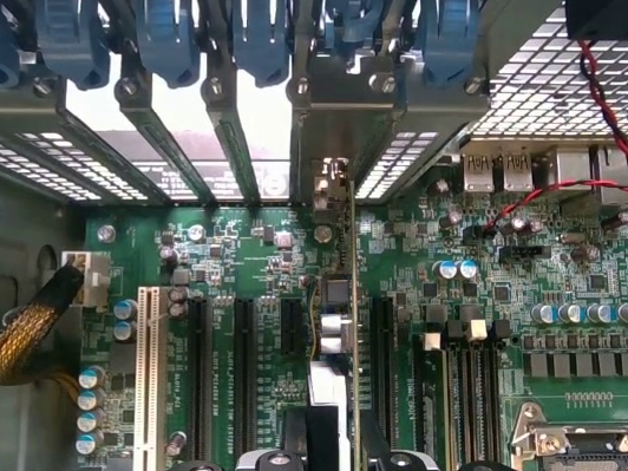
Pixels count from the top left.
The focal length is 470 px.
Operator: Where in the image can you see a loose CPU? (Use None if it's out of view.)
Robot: None
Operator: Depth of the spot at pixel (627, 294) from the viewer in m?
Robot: 0.22 m.
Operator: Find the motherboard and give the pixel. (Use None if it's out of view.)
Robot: (580, 293)
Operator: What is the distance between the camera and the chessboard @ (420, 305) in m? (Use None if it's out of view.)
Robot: None
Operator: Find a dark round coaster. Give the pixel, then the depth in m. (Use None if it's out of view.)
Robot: None
